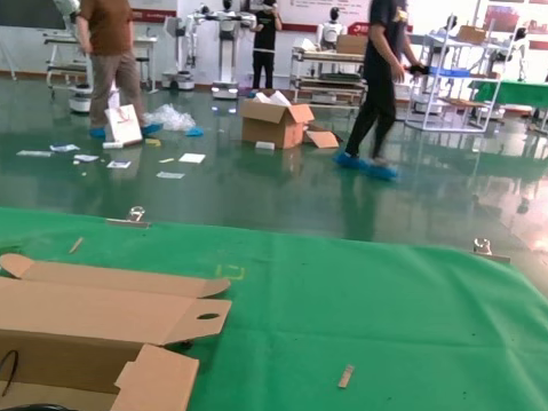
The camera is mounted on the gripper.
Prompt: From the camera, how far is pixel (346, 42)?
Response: ~5.0 m.

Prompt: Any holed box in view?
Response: Yes.

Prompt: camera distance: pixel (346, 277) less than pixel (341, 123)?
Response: Yes.

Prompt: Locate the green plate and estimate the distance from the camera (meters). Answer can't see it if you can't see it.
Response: can't see it

